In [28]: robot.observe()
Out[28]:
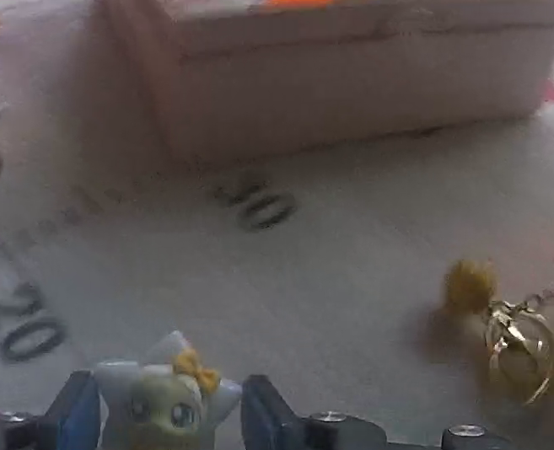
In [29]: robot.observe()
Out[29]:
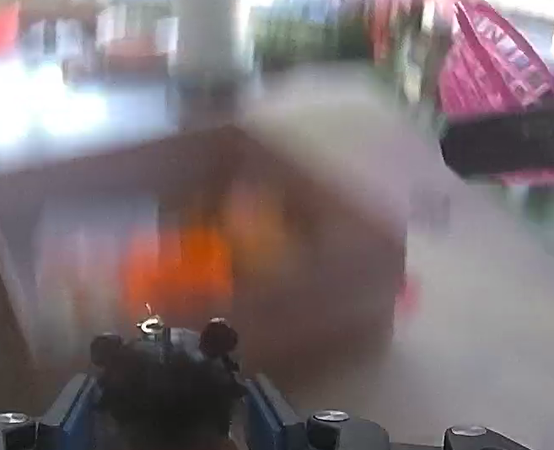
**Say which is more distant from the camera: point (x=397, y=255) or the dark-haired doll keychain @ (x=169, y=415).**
point (x=397, y=255)

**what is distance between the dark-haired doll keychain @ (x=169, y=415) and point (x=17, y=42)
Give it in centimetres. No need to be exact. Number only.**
290

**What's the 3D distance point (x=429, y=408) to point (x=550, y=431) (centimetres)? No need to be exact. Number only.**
7

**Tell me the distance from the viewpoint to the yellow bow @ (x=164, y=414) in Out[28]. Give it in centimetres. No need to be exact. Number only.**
13

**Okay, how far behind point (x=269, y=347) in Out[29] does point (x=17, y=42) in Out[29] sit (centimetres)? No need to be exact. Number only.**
234

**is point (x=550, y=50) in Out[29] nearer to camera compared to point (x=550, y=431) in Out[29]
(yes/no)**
No

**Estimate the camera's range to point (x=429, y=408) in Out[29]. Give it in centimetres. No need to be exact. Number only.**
31

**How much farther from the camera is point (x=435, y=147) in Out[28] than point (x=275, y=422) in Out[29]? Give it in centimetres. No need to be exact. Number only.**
16

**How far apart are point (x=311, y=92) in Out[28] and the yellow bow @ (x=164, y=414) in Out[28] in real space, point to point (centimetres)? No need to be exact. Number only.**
15

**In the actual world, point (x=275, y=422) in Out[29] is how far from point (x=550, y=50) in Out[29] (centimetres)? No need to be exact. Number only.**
225

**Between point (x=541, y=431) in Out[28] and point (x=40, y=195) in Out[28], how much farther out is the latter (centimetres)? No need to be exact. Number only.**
6

